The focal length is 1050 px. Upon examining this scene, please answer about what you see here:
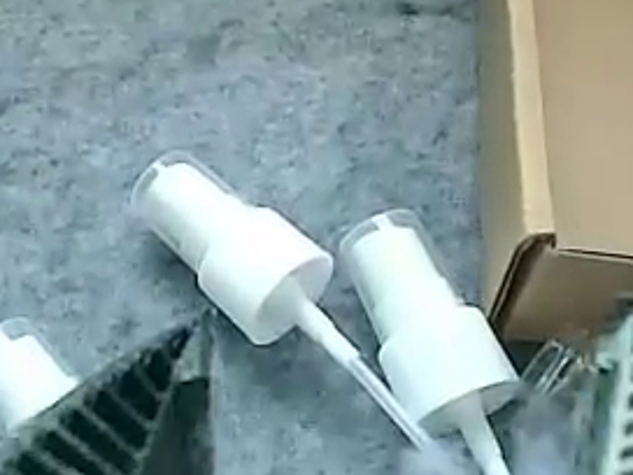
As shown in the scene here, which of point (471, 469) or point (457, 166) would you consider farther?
point (457, 166)

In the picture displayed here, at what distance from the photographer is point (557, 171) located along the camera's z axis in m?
0.235

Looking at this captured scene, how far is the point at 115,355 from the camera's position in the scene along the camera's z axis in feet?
0.701

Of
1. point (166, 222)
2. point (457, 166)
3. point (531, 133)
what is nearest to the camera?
point (531, 133)

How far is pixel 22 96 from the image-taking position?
24.4 centimetres

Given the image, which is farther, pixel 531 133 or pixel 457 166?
pixel 457 166

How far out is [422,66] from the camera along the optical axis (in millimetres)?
251

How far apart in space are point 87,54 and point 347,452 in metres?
0.114

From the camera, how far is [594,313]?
0.657ft

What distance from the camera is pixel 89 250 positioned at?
0.225 metres

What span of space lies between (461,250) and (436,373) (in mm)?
42

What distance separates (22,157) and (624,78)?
14.0 centimetres

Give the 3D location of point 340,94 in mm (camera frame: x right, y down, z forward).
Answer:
(6, -34, 246)

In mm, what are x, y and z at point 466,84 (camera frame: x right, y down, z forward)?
(35, -36, 248)

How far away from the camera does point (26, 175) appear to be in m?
0.233

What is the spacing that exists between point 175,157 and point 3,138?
0.041 meters

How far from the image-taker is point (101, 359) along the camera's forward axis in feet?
0.699

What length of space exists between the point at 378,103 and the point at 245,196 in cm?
4.0

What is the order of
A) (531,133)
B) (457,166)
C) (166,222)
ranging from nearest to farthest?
(531,133) < (166,222) < (457,166)

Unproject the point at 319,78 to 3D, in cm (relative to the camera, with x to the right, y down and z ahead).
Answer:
(0.1, -3.8, 24.8)

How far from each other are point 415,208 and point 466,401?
0.053m

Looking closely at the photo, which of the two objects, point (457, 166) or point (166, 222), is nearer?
point (166, 222)

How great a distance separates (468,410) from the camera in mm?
195
